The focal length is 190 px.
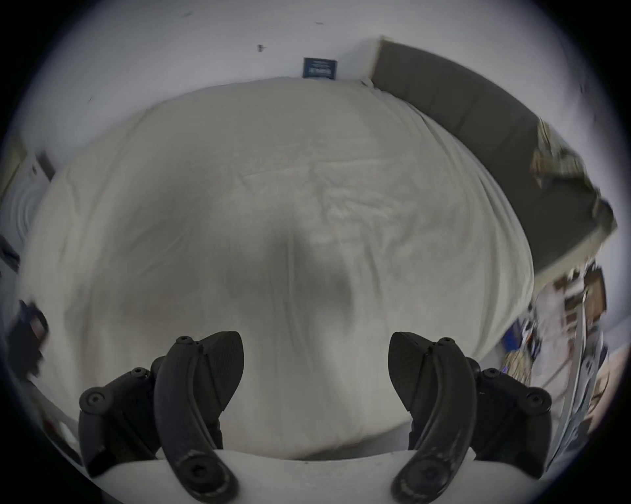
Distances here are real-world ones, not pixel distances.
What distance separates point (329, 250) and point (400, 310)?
0.115m

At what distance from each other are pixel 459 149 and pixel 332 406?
670 millimetres

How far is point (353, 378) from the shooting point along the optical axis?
16.7 cm

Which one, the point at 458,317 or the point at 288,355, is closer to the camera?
the point at 288,355

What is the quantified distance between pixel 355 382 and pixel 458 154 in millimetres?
601

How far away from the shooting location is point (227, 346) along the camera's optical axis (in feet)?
0.298

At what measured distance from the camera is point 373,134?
1.206 ft

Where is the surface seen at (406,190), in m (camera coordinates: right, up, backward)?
(0.162, 0.110, -0.297)

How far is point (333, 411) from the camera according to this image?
14.8cm

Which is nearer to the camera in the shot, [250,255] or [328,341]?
[328,341]

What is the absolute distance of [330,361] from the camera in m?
0.172

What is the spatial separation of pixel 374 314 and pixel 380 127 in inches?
17.73

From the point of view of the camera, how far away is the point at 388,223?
0.259 meters

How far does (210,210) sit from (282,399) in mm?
244

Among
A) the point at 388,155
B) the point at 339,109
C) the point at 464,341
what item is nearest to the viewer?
the point at 464,341

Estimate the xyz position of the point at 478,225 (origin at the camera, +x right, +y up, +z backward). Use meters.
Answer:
(0.341, 0.056, -0.292)

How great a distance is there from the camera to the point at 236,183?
25.0cm

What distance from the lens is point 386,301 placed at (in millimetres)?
208

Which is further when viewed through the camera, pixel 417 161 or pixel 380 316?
pixel 417 161

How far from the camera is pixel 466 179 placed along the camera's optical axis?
347 millimetres

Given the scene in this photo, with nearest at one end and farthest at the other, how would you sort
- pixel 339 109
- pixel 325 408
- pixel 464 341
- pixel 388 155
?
pixel 325 408, pixel 464 341, pixel 388 155, pixel 339 109

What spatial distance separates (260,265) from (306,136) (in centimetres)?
27.8

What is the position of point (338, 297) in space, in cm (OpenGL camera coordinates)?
(2.5, -5.0, -20.3)
